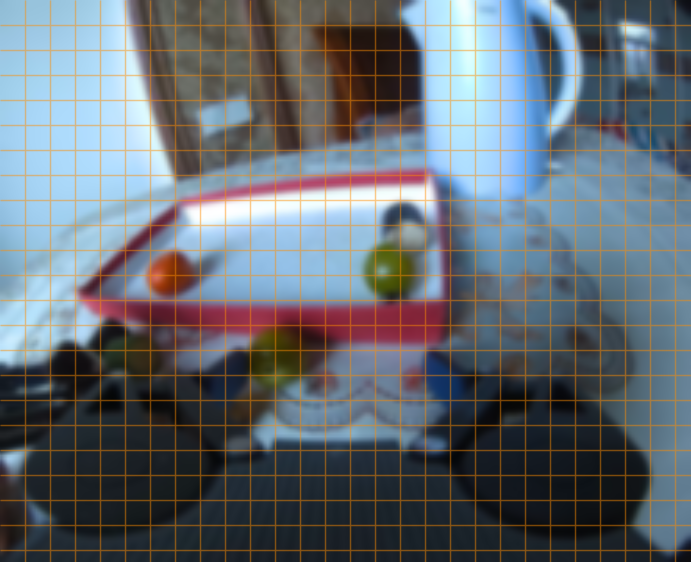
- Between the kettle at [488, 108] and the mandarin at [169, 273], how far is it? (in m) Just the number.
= 0.332
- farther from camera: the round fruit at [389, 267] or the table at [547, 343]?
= round fruit
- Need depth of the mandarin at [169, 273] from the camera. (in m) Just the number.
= 0.247
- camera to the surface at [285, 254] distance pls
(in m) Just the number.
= 0.276
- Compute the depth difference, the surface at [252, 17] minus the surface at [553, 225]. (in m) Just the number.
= 0.541
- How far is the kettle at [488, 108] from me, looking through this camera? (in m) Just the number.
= 0.261
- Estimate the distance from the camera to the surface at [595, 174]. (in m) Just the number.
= 0.311
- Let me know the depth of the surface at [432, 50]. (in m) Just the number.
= 0.263
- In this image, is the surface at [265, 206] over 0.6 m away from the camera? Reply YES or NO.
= NO.
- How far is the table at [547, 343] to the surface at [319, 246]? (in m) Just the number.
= 0.193
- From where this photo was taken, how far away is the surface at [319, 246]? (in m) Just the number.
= 0.275
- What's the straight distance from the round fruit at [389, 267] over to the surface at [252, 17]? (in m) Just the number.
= 1.061
